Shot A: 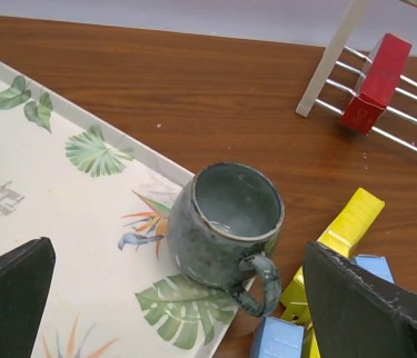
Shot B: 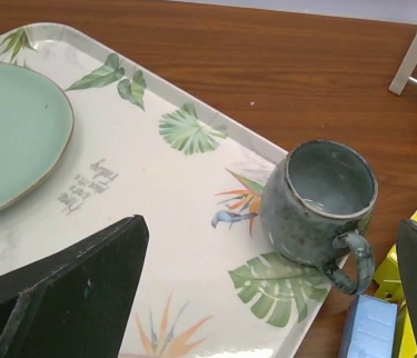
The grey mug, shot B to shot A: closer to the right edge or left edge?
Left edge

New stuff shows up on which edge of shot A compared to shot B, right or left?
Right

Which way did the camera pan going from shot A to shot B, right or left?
Left

